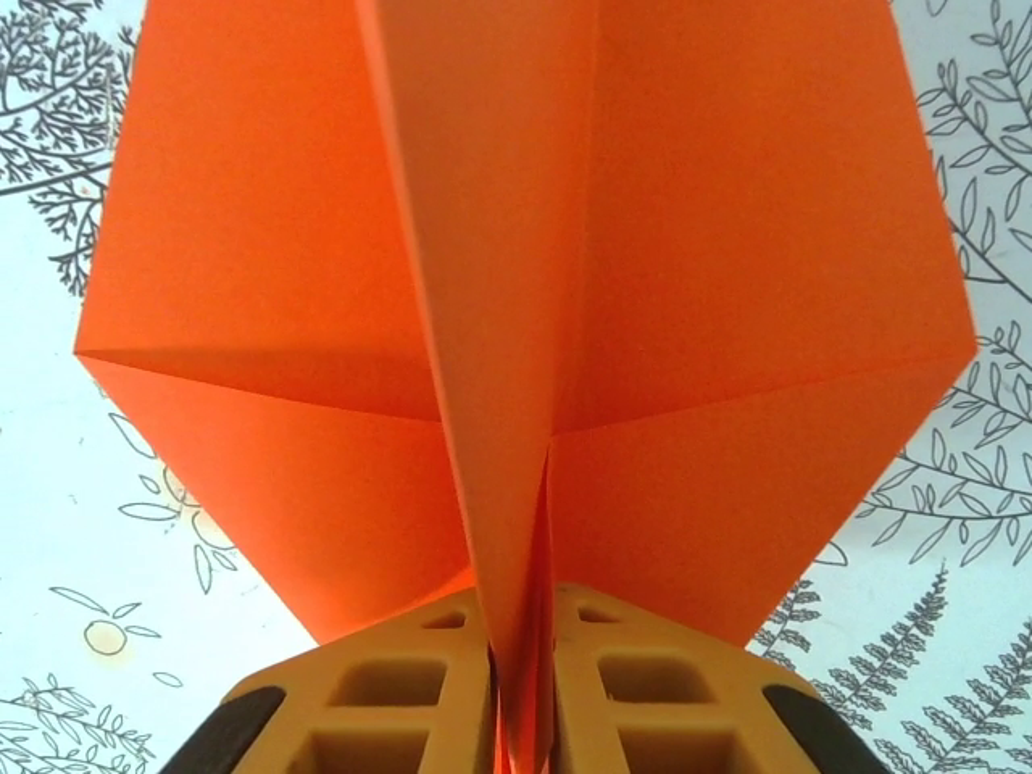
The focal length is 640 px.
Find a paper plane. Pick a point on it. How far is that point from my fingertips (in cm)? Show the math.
Where the fingertips would meet: pixel (521, 617), depth ≈ 9.4 cm
Paper plane: pixel (645, 242), depth ≈ 7.8 cm
Forward = object depth − fingertip depth = 7.8 − 9.4 = -1.6 cm
Right of the fingertips ≈ 1.5 cm
Down from the fingertips ≈ -5.2 cm
Total distance = √(forward² + right² + down²) = √((-1.6)² + 1.5² + (-5.2)²) = 5.6 cm
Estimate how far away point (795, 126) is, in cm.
7.7
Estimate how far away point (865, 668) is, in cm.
11.2
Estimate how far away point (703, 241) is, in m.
0.078
